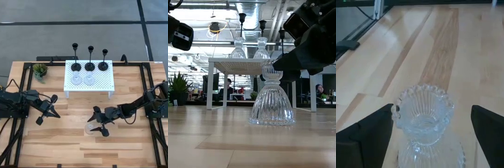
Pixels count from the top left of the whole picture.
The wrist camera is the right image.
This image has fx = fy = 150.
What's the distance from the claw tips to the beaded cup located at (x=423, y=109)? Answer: 0.3 in
